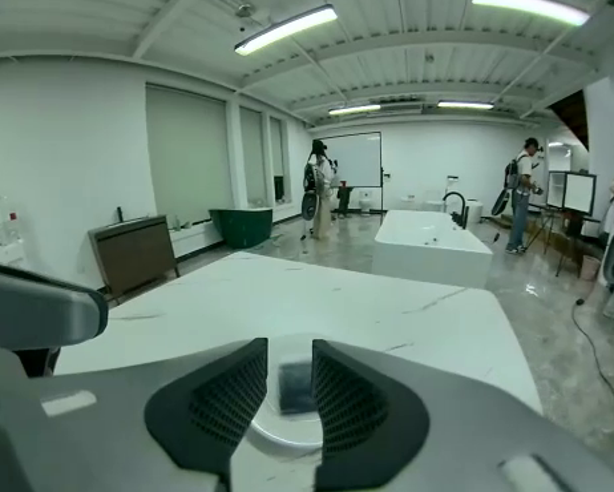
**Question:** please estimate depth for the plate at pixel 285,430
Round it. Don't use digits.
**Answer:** sixteen centimetres

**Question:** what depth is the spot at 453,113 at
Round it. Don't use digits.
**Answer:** three hundred seventy centimetres

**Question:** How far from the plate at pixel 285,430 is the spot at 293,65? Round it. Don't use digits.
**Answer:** three hundred seventy centimetres

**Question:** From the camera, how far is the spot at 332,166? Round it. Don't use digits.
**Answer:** three hundred fourteen centimetres

